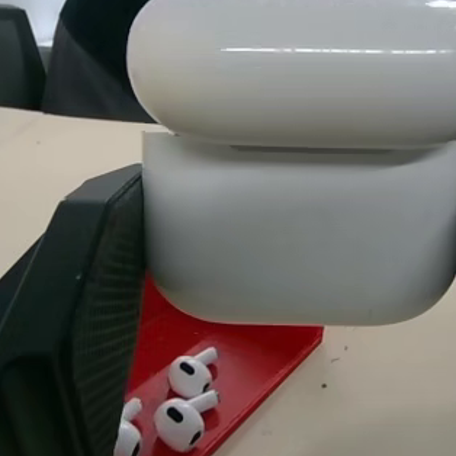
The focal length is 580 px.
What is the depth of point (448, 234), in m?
0.087
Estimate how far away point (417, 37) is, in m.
0.079
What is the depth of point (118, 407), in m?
0.076
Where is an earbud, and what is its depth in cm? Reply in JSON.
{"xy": [179, 421], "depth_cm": 21.1}
